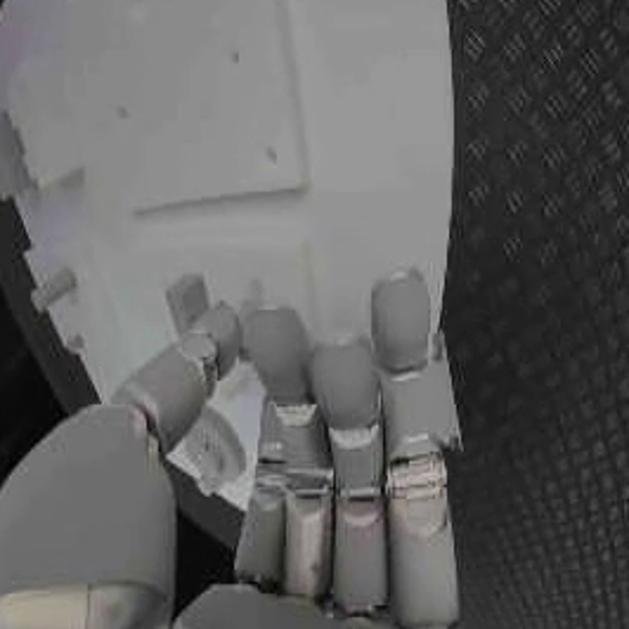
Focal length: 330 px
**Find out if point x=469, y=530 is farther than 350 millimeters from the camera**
no

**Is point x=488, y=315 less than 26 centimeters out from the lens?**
yes

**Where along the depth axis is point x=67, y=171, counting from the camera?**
16.1 centimeters

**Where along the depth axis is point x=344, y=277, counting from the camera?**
13.2 centimeters

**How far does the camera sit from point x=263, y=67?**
10.2 centimeters

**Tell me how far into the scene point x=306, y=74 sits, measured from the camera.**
10.6 centimeters

